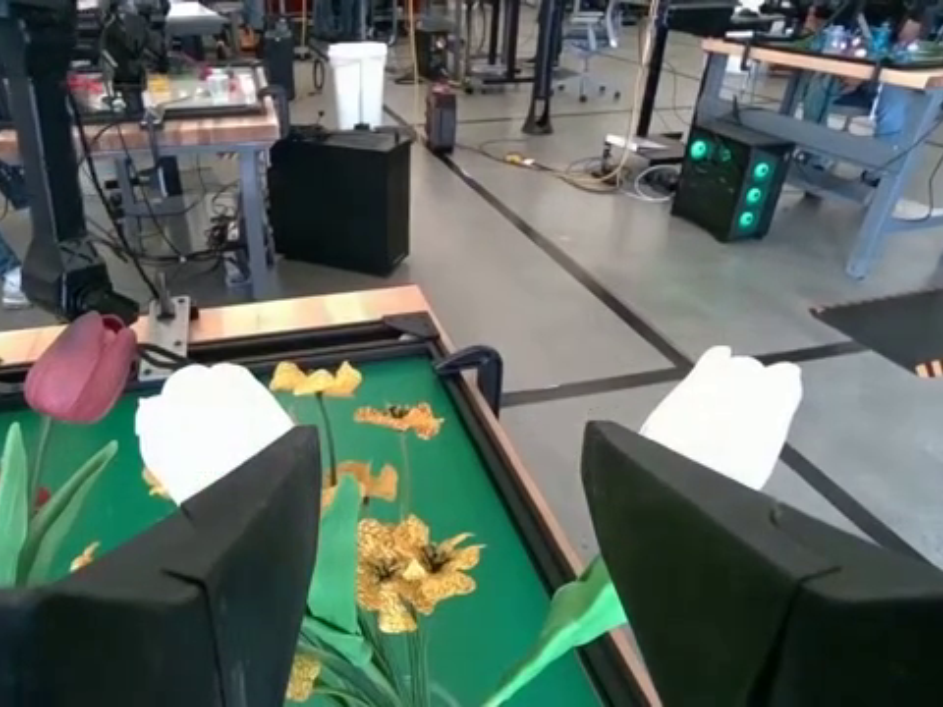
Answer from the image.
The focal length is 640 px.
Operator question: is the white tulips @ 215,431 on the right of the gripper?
No.
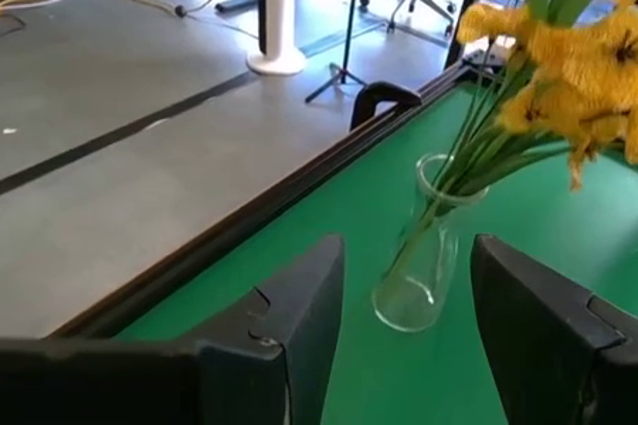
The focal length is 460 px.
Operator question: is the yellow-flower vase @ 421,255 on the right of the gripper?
Yes.
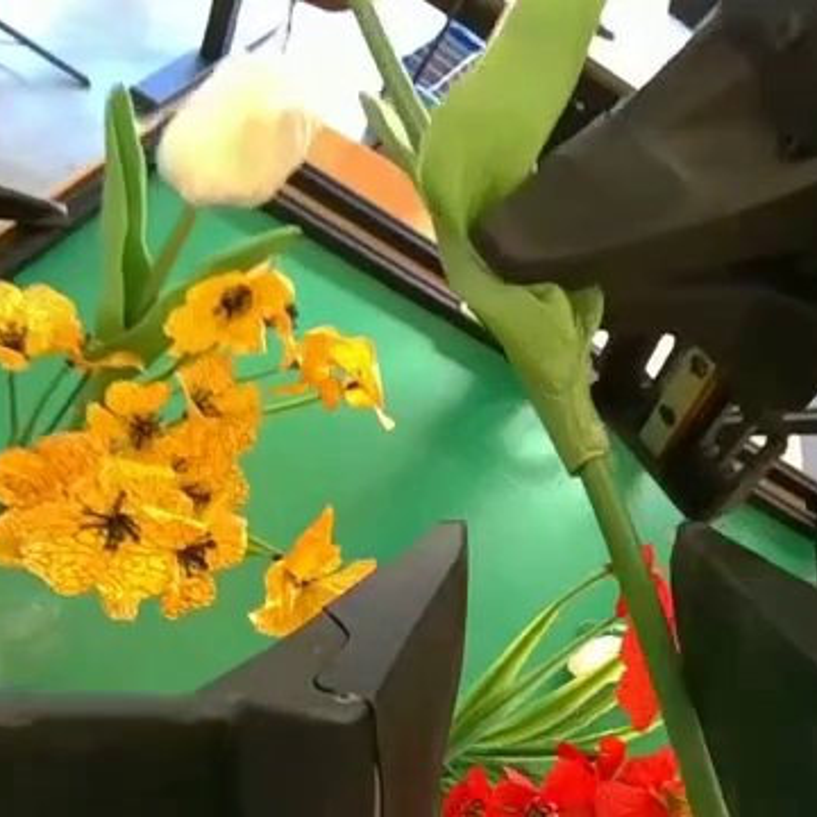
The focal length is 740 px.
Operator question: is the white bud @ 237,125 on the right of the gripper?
No.
